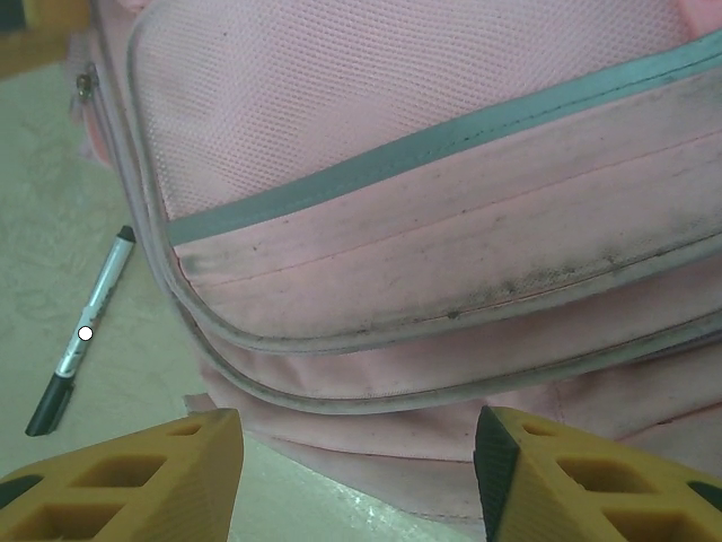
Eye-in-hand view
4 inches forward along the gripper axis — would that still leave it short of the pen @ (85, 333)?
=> yes
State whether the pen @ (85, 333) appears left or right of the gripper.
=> left
